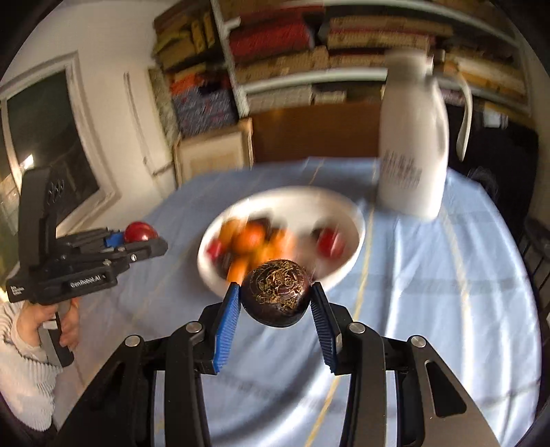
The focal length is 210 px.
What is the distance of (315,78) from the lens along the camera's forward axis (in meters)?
0.87

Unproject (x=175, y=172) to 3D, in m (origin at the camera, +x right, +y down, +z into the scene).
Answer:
(-0.802, -0.488, 1.495)

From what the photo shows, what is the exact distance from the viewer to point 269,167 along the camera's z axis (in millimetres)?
662

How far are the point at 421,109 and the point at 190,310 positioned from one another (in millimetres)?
465

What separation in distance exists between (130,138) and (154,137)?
0.674ft

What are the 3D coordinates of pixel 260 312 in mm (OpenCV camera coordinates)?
(-9, 42, 109)

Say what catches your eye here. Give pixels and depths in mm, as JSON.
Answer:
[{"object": "wide white bowl", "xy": [351, 220], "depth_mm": 327}, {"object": "tall white jug", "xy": [413, 144], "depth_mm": 262}]

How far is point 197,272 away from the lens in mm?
343

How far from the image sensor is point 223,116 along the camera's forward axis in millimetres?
1255

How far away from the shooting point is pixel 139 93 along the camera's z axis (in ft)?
3.30

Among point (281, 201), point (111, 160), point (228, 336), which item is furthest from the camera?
point (111, 160)

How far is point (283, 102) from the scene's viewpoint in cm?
105.6

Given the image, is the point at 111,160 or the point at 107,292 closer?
the point at 107,292

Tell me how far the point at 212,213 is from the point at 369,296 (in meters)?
0.39

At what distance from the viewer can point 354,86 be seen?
901mm

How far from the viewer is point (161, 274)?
35.9 cm

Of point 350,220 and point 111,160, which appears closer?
point 350,220

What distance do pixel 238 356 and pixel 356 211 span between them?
1.067 feet
